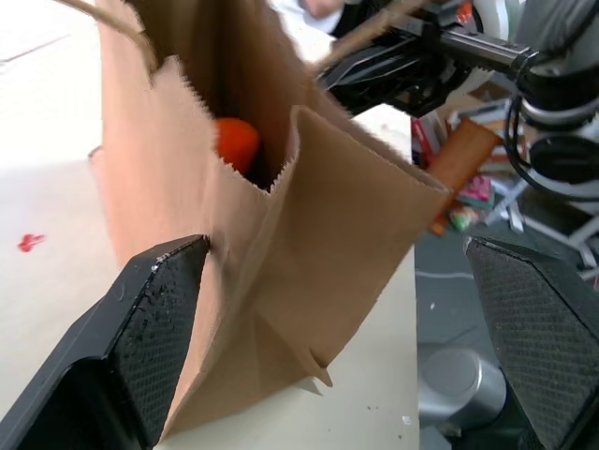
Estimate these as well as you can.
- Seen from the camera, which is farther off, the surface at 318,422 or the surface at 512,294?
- The surface at 318,422
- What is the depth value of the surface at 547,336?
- ~0.07 m
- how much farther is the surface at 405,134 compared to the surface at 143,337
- ~0.40 m
